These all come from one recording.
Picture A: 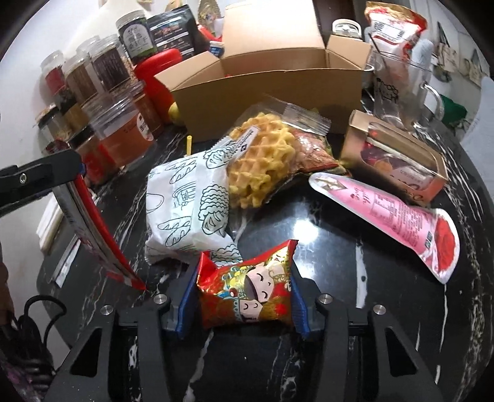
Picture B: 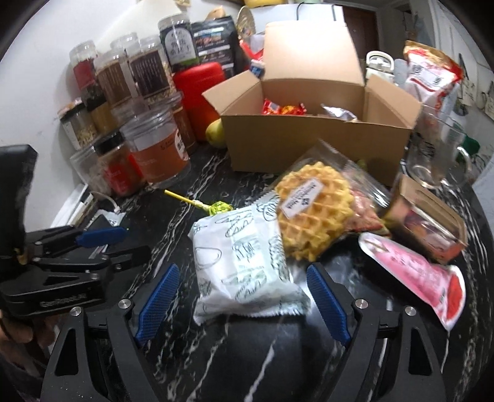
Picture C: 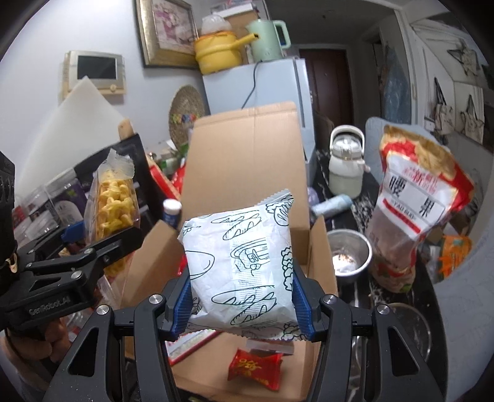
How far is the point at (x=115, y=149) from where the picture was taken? approx. 11.1 inches
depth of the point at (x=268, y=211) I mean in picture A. approx. 6.2 inches
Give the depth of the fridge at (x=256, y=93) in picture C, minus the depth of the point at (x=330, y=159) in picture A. 24.6 inches
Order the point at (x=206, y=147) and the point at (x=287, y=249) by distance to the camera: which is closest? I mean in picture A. the point at (x=287, y=249)
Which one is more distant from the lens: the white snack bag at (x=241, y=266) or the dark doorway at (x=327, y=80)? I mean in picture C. the dark doorway
